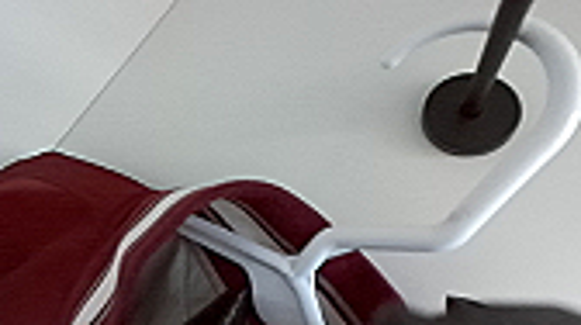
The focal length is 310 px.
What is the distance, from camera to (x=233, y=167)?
0.687 feet

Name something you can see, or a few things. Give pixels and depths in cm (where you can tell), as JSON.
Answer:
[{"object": "dark hook peg", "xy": [472, 105], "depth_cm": 15.2}, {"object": "garment", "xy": [77, 216]}]

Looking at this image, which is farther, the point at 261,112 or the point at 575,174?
the point at 261,112

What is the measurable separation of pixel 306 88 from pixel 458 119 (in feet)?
0.305

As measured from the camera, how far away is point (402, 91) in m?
0.184

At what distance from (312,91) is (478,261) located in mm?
134

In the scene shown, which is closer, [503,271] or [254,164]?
[503,271]

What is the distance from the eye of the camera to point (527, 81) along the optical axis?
0.167m

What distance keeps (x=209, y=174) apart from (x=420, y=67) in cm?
15.2

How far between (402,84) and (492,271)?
11.1cm

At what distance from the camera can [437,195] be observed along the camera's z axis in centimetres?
16.5

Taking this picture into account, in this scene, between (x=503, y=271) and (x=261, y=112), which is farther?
(x=261, y=112)

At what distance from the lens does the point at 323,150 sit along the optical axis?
0.627 feet

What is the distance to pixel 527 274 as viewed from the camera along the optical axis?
14.7 cm

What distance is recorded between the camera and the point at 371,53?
19.6 centimetres

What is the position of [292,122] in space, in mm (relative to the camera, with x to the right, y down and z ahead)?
(4, -32, 202)

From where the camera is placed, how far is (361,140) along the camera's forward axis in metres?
0.185

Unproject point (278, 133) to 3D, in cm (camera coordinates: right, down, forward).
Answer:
(-0.5, -2.5, 20.4)
